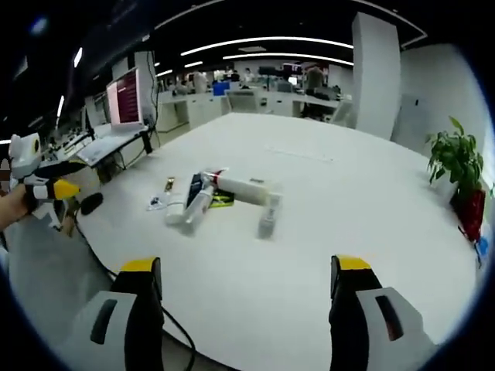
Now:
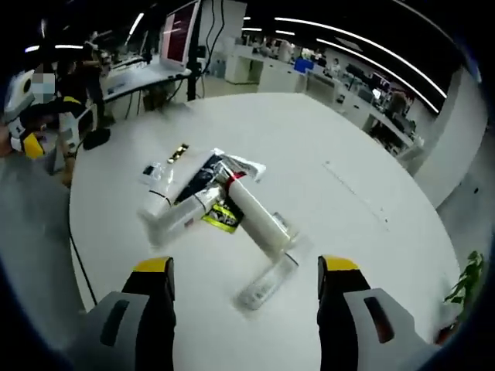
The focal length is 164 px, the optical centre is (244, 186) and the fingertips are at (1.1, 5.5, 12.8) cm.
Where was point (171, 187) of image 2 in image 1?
[181, 197]
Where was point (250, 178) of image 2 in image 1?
[226, 171]
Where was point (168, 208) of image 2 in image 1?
[186, 208]
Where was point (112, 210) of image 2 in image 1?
[141, 234]
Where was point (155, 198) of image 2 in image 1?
[175, 205]
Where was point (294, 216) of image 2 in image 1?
[264, 176]
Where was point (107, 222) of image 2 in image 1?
[142, 243]
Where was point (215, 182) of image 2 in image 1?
[205, 186]
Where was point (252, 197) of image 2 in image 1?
[233, 180]
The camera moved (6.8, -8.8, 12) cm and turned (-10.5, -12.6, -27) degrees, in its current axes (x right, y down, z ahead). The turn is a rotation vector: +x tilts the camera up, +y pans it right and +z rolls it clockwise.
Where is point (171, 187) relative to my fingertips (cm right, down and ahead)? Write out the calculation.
Match in image 1: (181, 197)
Lens distortion: small
Corrected for the turn = (181, 197) rotated by (10.5, 12.6, 27) degrees = (226, 147)
Parallax in x = 226 − 171 = 55 px
Pixels from centre = 226 − 244 = -18 px
Depth = (focal length × move right − pixels from centre × move ahead) ÷ parallax = (164 × 6.8 − (-18) × 12) ÷ 55 = (1115.2 − (-216)) ÷ 55 = 1331.2 ÷ 55 = 24.2 cm
Right of the camera ≈ -11.6 cm
Down from the camera ≈ 0.2 cm
Offset = (right, down, depth) − fingertips = (-11.6, 0.2, 24.2) − (1.1, 5.5, 12.8) = (-12.7, -5.3, 11.4) cm
Would the fingertips close on that exact spot? no
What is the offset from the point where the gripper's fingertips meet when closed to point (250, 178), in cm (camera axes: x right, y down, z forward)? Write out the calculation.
Match in image 1: (226, 171)
Lens distortion: small
Corrected for the turn = (226, 171) rotated by (10.5, 12.6, 27) degrees = (277, 142)
Parallax in y = 142 − 178 = -36 px
Pixels from centre = 142 − 186 = -44 px
Depth = (focal length × move down − pixels from centre × move ahead) ÷ parallax = (164 × (-8.8) − (-44) × 12) ÷ (-36) = (-1443.2 − (-528)) ÷ (-36) = -915.2 ÷ (-36) = 25.4 cm
Right of the camera = (x − centre x) × depth ÷ focal length = (250 − 244) × 25.4 ÷ 164 = 0.9 cm
Down from the camera = (y − centre y) × depth ÷ focal length = (178 − 186) × 25.4 ÷ 164 = -1.2 cm
Offset = (right, down, depth) − fingertips = (0.9, -1.2, 25.4) − (1.1, 5.5, 12.8) = (-0.2, -6.7, 12.6) cm
Would the fingertips close on that exact spot? no
